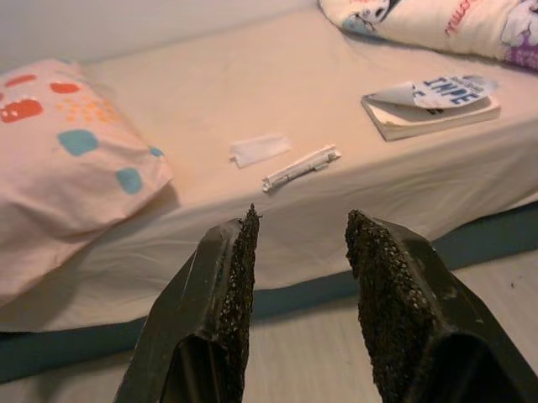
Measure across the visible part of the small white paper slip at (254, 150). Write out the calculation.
Real size ≈ 12.1 cm
Endpoints: (230, 157), (290, 142)
Size in pixels = sqrt((290 - 230)^2 + (157 - 142)^2) = 62 px
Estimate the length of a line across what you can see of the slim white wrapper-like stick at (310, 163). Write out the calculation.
Real size ≈ 15.2 cm
Endpoints: (262, 188), (338, 150)
Size in pixels = sqrt((338 - 262)^2 + (188 - 150)^2) = 85 px
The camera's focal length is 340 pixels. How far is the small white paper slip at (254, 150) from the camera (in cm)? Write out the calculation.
Depth = focal length * real size / size in pixels = 340 * 12.1 / 62 = 66.4 cm
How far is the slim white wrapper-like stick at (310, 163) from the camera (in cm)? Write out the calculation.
Depth = focal length * real size / size in pixels = 340 * 15.2 / 85 = 60.8 cm
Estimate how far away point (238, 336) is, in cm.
6.8
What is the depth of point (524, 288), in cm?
83.8
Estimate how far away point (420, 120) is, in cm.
60.5
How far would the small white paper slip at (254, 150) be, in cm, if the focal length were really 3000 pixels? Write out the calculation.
Depth = focal length * real size / size in pixels = 3000 * 12.1 / 62 = 585.5 cm
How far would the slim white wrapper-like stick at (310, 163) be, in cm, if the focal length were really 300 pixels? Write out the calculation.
Depth = focal length * real size / size in pixels = 300 * 15.2 / 85 = 53.6 cm
